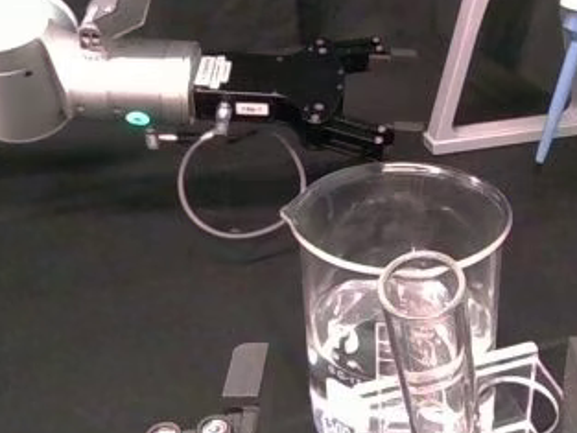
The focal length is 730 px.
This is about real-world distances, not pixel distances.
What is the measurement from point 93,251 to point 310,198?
0.813ft

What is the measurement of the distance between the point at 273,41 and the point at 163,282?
503 mm

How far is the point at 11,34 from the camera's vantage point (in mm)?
452

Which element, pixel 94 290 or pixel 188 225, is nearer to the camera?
pixel 94 290

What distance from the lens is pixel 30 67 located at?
0.46 meters

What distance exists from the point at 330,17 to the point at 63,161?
0.42 metres

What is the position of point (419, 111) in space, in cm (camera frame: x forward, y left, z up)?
(71.2, -13.1, 10.5)

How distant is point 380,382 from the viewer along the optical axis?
29.1 cm

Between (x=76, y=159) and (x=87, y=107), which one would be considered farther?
(x=76, y=159)

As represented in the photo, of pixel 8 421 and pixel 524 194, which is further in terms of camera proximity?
pixel 524 194

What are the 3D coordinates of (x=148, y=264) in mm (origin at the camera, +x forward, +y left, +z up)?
(508, 93, -31)

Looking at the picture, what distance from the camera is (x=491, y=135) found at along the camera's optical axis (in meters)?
0.63

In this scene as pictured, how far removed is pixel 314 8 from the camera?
3.012ft

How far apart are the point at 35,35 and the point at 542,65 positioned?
758 millimetres

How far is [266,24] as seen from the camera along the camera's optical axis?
898 millimetres

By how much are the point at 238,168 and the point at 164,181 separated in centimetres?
6.1

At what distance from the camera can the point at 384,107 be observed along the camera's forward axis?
723 millimetres

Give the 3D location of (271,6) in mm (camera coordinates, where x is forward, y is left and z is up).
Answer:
(887, 21, 261)

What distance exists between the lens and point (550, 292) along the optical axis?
45.4cm

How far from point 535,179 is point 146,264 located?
31.1cm

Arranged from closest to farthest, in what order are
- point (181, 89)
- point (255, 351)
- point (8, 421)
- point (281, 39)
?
point (255, 351), point (8, 421), point (181, 89), point (281, 39)

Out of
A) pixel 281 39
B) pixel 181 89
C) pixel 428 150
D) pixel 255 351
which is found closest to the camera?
pixel 255 351

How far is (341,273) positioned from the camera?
11.05 inches
